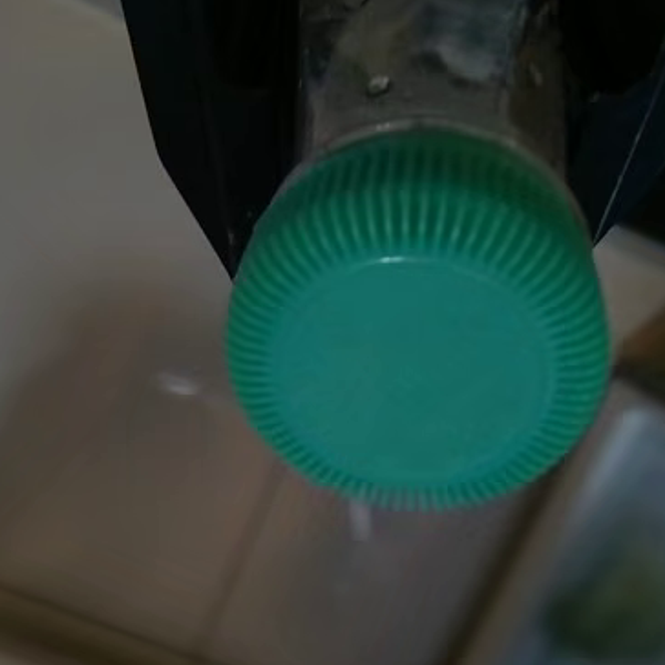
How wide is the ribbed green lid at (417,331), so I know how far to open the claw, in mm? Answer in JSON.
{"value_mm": 32}
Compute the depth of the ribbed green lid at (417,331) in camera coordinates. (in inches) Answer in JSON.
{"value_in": 2.4}
